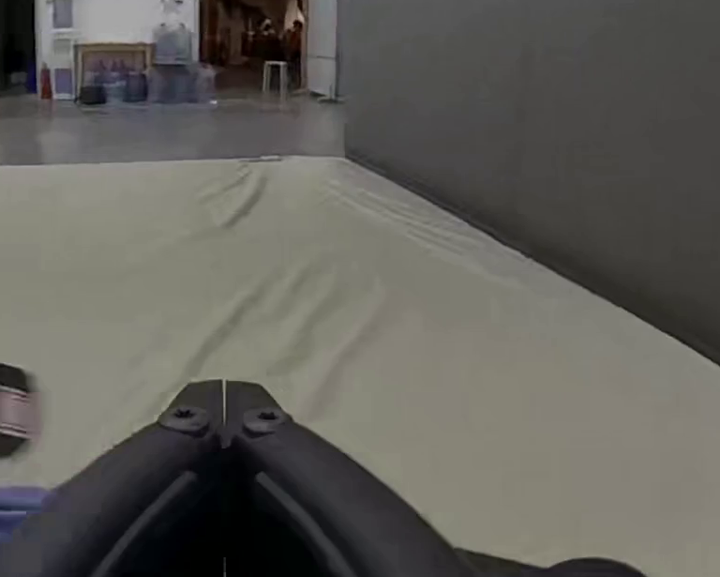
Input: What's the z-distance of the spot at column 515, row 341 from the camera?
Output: 25.4 inches.
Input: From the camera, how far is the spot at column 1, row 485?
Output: 13.4 inches.
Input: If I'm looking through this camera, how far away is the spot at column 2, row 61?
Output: 213.9 inches.
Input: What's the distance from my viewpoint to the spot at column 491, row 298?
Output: 29.4 inches.
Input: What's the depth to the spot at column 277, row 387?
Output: 20.9 inches.
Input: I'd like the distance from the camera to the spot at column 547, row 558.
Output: 14.3 inches.
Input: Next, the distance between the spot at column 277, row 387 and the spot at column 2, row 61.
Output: 289.3 inches.
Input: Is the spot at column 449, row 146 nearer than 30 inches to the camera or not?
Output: No.
